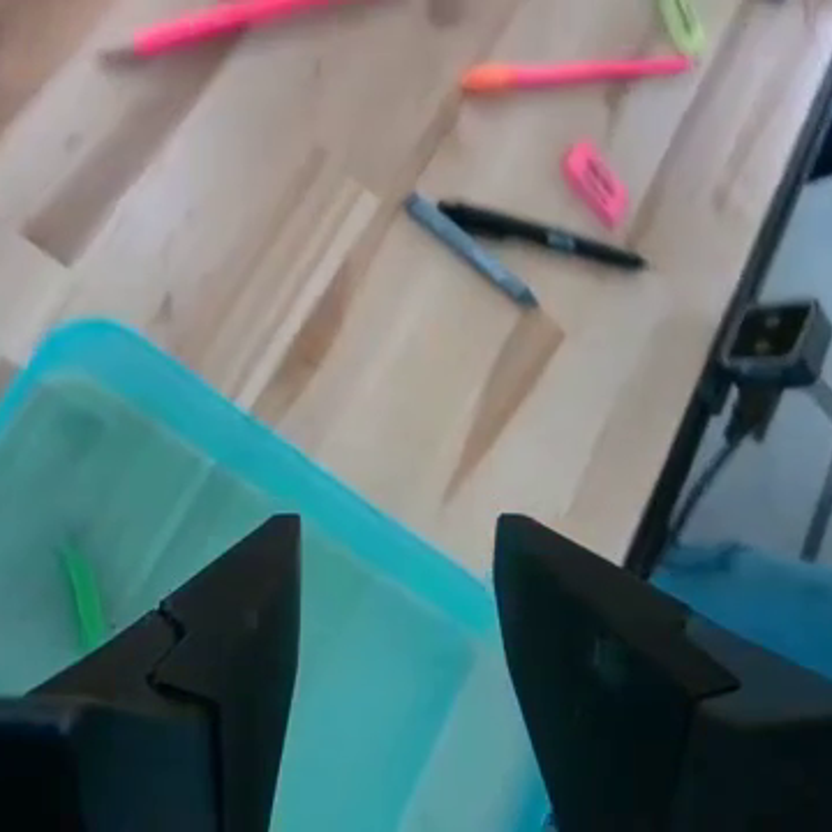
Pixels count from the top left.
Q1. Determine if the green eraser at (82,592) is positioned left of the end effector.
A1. yes

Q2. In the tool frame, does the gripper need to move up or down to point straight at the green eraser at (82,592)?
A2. down

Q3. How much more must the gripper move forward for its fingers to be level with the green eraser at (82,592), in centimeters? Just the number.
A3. 13.9

